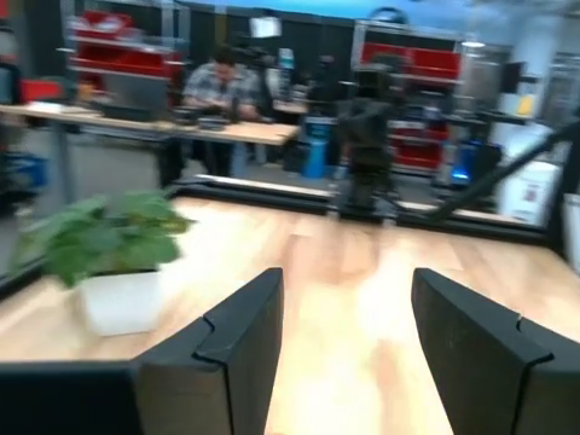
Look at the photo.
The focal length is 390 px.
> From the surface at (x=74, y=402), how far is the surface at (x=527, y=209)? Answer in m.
3.84 m.
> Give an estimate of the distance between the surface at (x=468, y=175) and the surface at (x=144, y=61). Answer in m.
4.06 m.
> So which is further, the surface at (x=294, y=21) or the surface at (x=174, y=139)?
The surface at (x=294, y=21).
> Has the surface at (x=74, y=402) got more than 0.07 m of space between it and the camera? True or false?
False.
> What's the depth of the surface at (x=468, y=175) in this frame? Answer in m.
3.93 m.
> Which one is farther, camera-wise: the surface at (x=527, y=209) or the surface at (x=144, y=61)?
The surface at (x=144, y=61).
